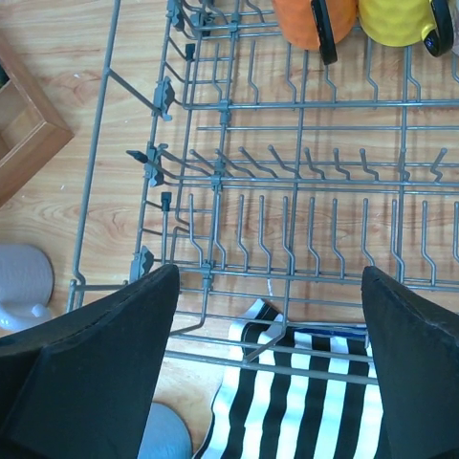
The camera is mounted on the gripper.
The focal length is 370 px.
1. With x increasing rightward, is the step dx from the image centre to the yellow mug positive?
yes
2. In photo terms, if a rope tied to the yellow mug is pulled rightwards, does the yellow mug move toward the centre or away from the centre?
away from the centre
